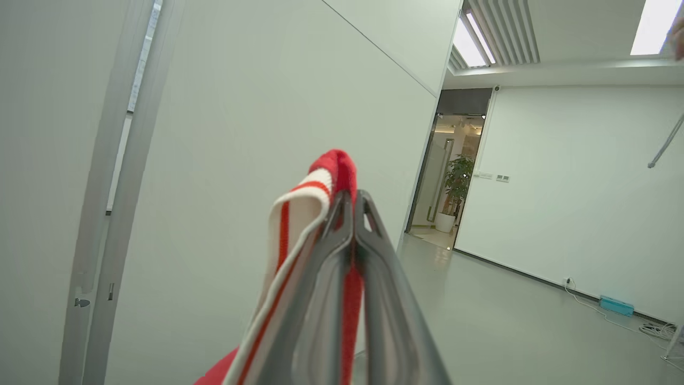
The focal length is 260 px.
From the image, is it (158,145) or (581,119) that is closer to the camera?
(158,145)

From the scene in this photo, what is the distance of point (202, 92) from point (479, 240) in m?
3.964

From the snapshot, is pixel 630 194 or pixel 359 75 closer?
pixel 359 75

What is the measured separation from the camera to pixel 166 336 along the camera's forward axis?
1.896ft

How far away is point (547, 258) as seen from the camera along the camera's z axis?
3164 millimetres

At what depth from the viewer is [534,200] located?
3388 millimetres

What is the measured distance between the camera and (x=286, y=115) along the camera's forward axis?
0.641 meters

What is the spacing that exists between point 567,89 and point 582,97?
20.8 cm

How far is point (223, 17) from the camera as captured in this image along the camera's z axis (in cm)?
47.4

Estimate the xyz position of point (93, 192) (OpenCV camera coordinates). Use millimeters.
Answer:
(-433, 15, 437)

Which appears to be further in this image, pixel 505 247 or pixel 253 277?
pixel 505 247

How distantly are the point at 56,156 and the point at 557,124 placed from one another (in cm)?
450.2

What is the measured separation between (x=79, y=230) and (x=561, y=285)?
425.4cm

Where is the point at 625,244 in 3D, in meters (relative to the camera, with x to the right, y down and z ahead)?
(3.209, 0.683, 2.790)

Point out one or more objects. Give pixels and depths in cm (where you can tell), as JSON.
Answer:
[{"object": "open doorway", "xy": [461, 131], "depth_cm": 423.4}, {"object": "glossy grey floor", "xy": [508, 321]}, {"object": "potted plant", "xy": [459, 182], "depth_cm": 410.1}]

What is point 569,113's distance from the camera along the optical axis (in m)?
3.289

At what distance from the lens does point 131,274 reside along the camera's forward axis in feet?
1.655

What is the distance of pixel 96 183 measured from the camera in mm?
438
